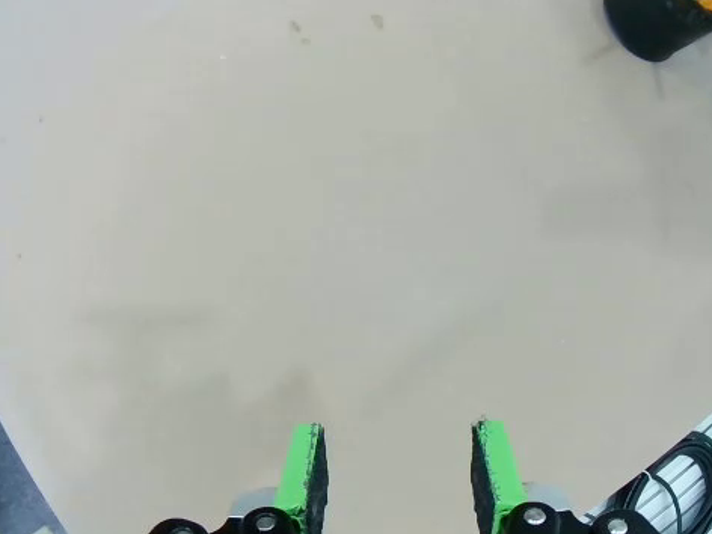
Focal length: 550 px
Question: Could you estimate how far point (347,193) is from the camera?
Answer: ~36.1 cm

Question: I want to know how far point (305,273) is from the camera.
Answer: ~35.6 cm

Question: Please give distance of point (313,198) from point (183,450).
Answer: ~19.0 cm

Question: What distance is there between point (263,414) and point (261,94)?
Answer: ~21.4 cm

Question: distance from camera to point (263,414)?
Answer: ~35.1 cm

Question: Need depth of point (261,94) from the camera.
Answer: ~35.5 cm

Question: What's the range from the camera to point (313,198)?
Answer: ~35.8 cm

